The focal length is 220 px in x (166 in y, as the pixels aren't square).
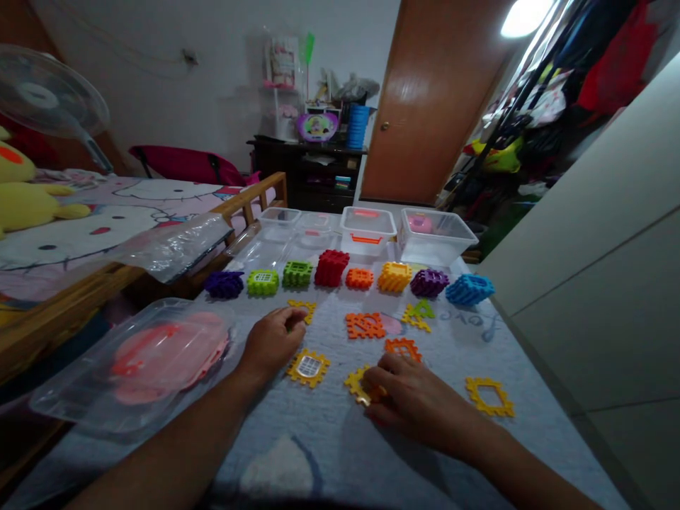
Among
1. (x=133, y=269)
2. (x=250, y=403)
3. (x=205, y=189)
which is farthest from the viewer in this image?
(x=205, y=189)

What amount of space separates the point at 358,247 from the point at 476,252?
139.9 centimetres

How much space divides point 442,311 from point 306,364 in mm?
293

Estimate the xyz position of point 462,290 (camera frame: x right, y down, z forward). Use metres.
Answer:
(0.244, 0.094, 0.447)

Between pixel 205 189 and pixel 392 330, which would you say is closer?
pixel 392 330

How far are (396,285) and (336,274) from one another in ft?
0.434

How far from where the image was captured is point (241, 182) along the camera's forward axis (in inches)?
50.24

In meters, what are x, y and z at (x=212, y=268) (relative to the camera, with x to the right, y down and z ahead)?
(-0.368, 0.051, 0.627)

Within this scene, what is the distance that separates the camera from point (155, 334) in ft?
1.067

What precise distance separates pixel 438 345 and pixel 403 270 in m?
0.184

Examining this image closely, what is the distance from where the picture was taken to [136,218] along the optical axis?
2.655 feet

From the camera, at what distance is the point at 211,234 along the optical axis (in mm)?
537

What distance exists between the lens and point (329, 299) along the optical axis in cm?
44.7

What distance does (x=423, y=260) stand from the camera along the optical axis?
24.00 inches

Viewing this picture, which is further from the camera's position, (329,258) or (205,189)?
(205,189)

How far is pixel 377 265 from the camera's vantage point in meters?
0.567

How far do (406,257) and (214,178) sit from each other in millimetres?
1155

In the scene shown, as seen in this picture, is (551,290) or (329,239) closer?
(329,239)

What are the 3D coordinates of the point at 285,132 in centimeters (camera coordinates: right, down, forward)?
(-45.0, -134.5, 177.3)

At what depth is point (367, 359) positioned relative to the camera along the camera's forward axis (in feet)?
1.147

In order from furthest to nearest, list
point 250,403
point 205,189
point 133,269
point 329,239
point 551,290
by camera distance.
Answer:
point 205,189 → point 551,290 → point 329,239 → point 133,269 → point 250,403

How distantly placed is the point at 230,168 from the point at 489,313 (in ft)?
4.638

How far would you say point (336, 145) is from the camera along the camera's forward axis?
192.5 centimetres
